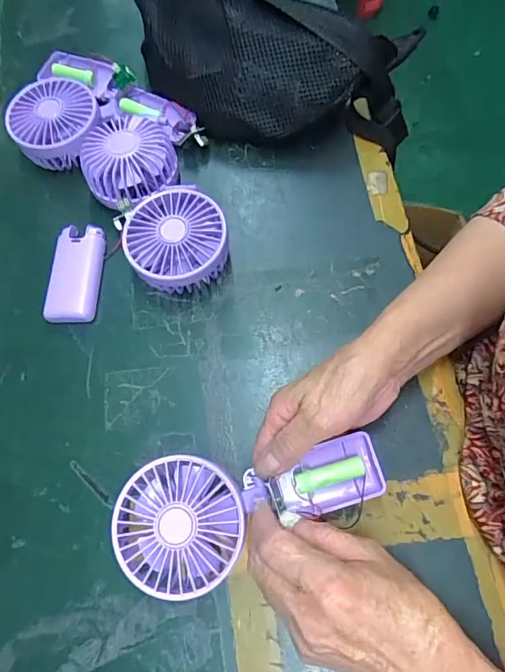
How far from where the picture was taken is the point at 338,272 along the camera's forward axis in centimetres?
40.0

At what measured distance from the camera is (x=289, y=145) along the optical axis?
441 millimetres

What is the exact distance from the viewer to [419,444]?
0.343m

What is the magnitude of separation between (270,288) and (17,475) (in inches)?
10.04

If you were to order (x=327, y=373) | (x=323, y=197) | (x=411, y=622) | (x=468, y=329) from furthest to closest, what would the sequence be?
(x=323, y=197), (x=468, y=329), (x=327, y=373), (x=411, y=622)

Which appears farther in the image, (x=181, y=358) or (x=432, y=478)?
(x=181, y=358)

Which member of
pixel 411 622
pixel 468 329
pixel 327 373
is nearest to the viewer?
pixel 411 622

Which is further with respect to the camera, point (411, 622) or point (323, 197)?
point (323, 197)

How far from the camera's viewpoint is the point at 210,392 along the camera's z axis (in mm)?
368

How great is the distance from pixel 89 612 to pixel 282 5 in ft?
1.709

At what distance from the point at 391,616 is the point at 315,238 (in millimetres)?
299

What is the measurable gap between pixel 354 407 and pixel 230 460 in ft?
0.370

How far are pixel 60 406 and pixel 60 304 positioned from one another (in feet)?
0.287

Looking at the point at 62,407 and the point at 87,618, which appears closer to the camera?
the point at 87,618

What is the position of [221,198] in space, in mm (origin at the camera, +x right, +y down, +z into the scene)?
(-30, -135, 441)

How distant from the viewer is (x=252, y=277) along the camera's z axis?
40.4 centimetres

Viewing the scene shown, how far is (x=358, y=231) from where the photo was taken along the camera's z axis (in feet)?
1.356

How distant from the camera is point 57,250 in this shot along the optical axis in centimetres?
41.0

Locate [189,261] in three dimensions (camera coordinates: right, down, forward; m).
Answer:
(-0.052, -0.062, 0.375)

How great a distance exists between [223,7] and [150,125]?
13.7cm

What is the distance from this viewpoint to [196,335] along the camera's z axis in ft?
1.267

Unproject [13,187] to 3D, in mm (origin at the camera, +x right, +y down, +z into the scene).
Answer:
(-244, -152, 459)

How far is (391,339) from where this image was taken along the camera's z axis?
0.973 ft
